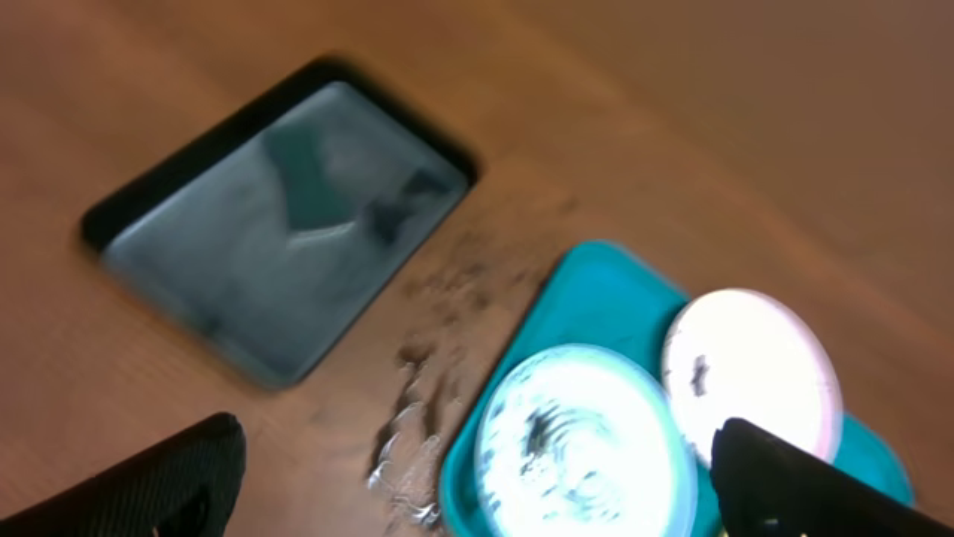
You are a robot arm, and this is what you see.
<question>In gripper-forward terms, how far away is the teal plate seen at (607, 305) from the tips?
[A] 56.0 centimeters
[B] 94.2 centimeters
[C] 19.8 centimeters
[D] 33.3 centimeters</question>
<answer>[D] 33.3 centimeters</answer>
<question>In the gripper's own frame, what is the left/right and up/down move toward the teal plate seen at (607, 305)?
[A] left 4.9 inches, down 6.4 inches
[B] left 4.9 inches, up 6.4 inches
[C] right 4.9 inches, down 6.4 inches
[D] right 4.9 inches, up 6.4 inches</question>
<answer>[C] right 4.9 inches, down 6.4 inches</answer>
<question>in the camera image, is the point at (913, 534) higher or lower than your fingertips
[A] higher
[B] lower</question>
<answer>[B] lower</answer>
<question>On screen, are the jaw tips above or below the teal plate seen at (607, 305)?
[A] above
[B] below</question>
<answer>[B] below</answer>
